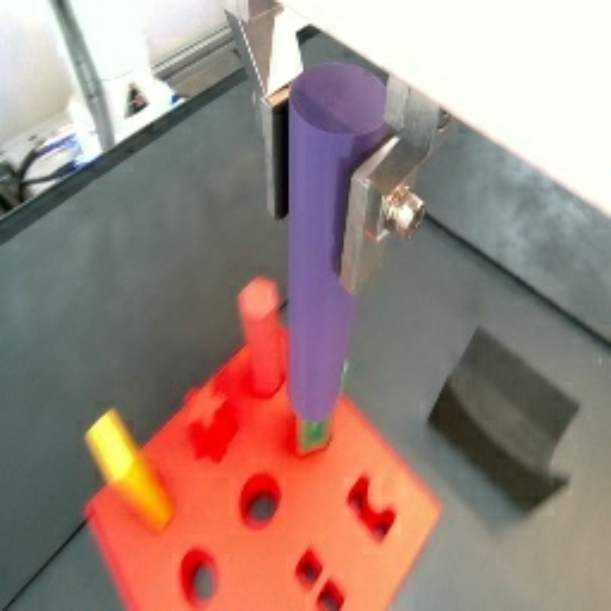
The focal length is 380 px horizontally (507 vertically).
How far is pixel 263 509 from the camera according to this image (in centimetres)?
37.2

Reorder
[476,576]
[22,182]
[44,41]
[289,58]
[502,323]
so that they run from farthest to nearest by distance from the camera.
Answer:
[44,41] → [22,182] → [502,323] → [476,576] → [289,58]

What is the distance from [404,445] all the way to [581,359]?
9.98 inches

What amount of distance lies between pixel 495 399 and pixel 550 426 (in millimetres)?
58

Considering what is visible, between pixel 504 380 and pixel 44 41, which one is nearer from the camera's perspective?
pixel 504 380

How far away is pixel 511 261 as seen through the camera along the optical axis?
0.521 meters

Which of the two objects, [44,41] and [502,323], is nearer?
[502,323]

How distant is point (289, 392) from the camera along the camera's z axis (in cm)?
23.4

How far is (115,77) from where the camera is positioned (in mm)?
491

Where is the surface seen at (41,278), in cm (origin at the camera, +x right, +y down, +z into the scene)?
(-24.3, -2.1, 35.1)

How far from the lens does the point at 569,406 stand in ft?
1.321

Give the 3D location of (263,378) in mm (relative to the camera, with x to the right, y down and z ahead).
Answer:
(-34, 52, 369)

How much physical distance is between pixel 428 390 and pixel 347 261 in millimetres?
354

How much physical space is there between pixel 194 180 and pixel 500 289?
0.423 metres

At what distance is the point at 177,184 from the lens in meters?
0.421

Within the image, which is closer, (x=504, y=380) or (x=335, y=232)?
(x=335, y=232)

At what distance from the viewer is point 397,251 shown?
0.555m

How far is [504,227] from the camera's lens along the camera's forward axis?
0.527 meters

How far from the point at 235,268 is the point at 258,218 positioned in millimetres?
59

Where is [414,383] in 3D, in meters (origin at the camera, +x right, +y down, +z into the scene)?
(0.140, 0.068, 0.453)

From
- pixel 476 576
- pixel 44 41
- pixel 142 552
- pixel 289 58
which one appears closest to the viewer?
pixel 289 58

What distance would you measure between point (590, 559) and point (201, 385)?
42.2 centimetres

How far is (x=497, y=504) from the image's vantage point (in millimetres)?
387
